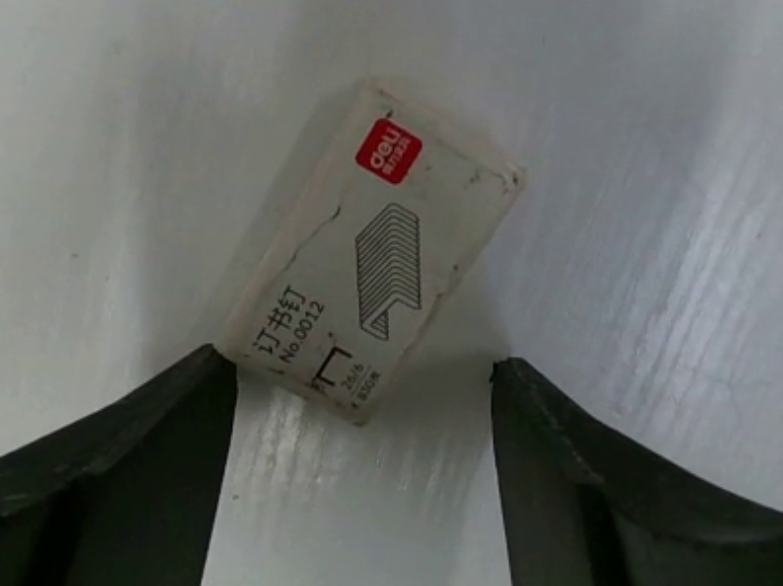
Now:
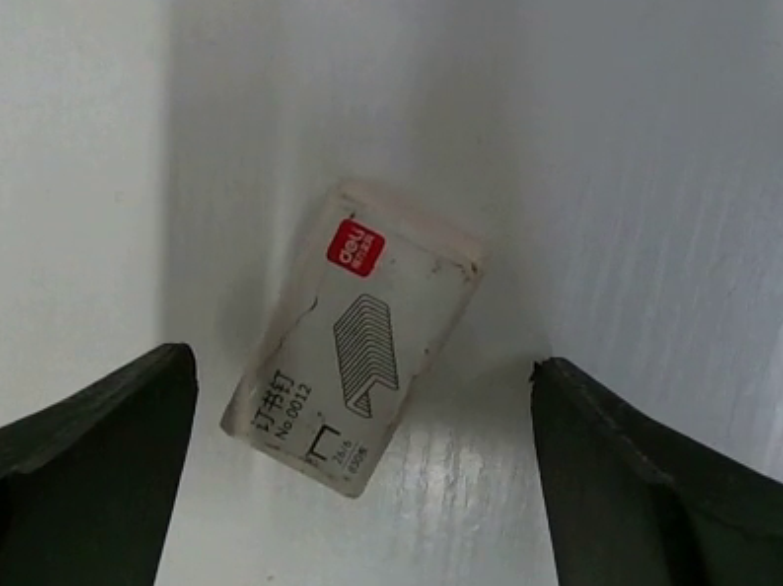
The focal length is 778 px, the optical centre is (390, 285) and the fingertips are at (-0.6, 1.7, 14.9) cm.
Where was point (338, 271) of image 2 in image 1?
[367, 176]
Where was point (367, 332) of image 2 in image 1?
[392, 246]
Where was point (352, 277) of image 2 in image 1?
[381, 183]
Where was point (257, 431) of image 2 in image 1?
[259, 353]
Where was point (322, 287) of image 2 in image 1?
[347, 193]
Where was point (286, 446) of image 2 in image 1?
[291, 370]
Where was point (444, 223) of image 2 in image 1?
[477, 132]
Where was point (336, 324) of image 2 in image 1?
[358, 236]
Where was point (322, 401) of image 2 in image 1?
[335, 321]
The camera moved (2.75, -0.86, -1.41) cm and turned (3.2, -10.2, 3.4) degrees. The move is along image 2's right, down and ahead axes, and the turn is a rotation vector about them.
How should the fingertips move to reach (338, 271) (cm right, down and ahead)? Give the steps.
Match in image 1: (367, 176)
Lens distortion: small
Corrected for the turn = (367, 176) rotated by (-3.2, 10.2, -3.4) degrees = (501, 217)
Shift in x = 501 - 338 = 163 px
Pixels from centre = 501 - 390 = 111 px
Depth = (focal length * move right - pixels from centre * move ahead) / shift = (778 * 2.75 - 111 * (-1.41)) / 163 = (2139.5 - (-156.51)) / 163 = 2296.01 / 163 = 14.1 cm
Right of the camera = (x - centre x) * depth / focal length = (338 - 390) * 14.1 / 778 = -0.9 cm
Down from the camera = (y - centre y) * depth / focal length = (271 - 285) * 14.1 / 778 = -0.3 cm
From the fingertips = (right, down, depth) - fingertips = (-0.9, -0.3, 14.1) - (-0.6, 1.7, 14.9) = (-0.3, -2.0, -0.8) cm
Would closing now pinch that exact spot? no
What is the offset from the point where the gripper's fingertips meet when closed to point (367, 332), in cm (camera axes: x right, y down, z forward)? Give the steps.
Match in image 1: (392, 246)
Lens distortion: small
Corrected for the turn = (392, 246) rotated by (-3.2, 10.2, -3.4) degrees = (531, 285)
Shift in x = 531 - 367 = 164 px
Pixels from centre = 531 - 390 = 141 px
Depth = (focal length * move right - pixels from centre * move ahead) / shift = (778 * 2.75 - 141 * (-1.41)) / 164 = (2139.5 - (-198.81)) / 164 = 2338.31 / 164 = 14.3 cm
Right of the camera = (x - centre x) * depth / focal length = (367 - 390) * 14.3 / 778 = -0.4 cm
Down from the camera = (y - centre y) * depth / focal length = (332 - 285) * 14.3 / 778 = 0.9 cm
From the fingertips = (right, down, depth) - fingertips = (-0.4, 0.9, 14.3) - (-0.6, 1.7, 14.9) = (0.2, -0.8, -0.6) cm
Would closing now pinch that exact spot? maybe
